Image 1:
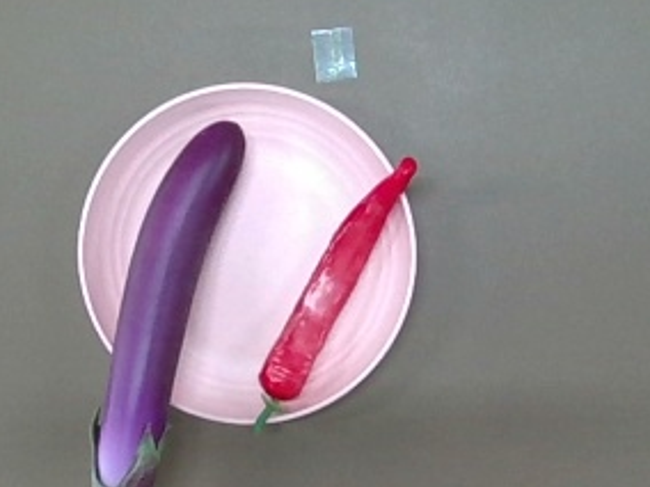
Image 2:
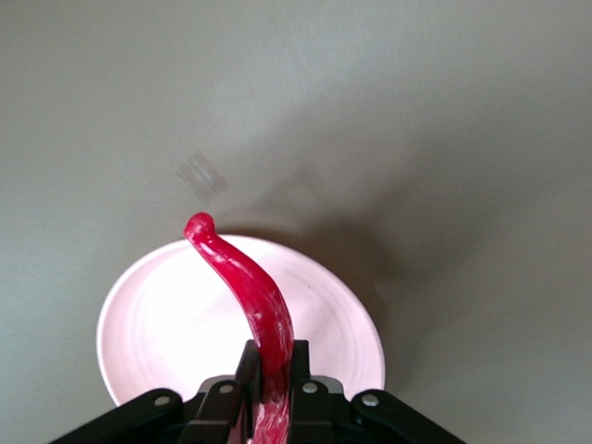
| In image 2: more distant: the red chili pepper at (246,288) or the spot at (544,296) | the spot at (544,296) |
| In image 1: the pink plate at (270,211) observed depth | 53 cm |
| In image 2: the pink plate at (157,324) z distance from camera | 25 cm |
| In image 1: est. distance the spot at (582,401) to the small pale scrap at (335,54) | 25 cm |
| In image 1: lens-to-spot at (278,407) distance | 51 cm |
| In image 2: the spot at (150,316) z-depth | 25 cm |
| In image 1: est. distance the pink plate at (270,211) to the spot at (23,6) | 19 cm |
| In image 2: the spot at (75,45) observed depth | 21 cm |
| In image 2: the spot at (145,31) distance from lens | 21 cm |
